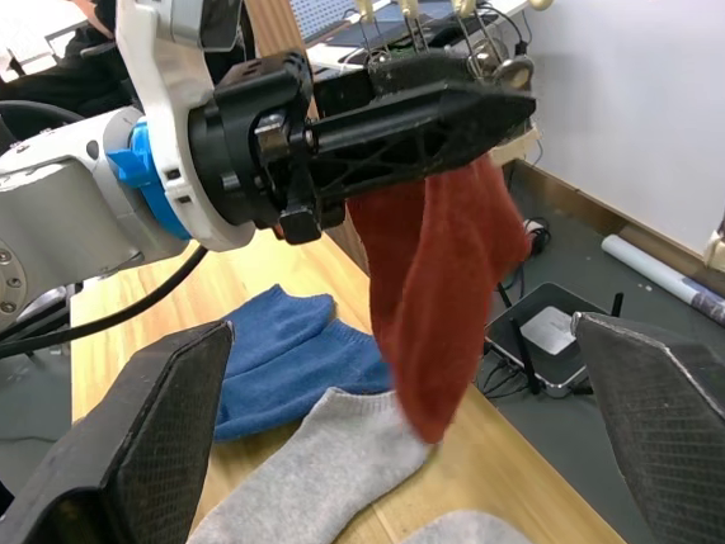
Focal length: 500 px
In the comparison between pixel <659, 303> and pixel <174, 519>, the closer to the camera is pixel <174, 519>.
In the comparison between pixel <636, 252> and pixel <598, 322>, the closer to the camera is pixel <598, 322>.
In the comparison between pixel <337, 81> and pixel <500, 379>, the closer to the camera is pixel <337, 81>.
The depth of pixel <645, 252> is 127.3 cm.
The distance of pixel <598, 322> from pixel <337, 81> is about 14.8 cm.
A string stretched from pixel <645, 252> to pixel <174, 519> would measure 142.3 cm.
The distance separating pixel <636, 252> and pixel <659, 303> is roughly 14.8 cm.
